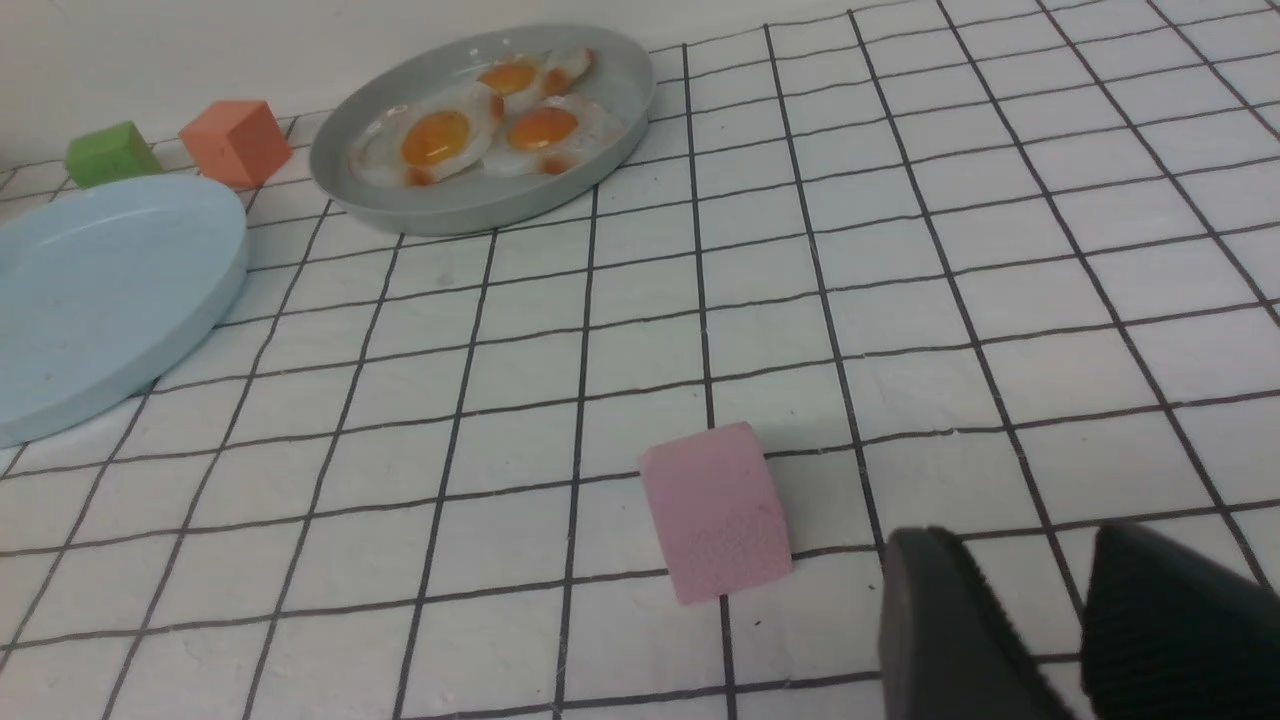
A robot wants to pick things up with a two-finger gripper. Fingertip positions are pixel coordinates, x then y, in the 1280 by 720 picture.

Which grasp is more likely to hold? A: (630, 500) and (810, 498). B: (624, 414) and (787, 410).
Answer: A

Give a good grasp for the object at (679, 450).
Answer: [[628, 560], [811, 507]]

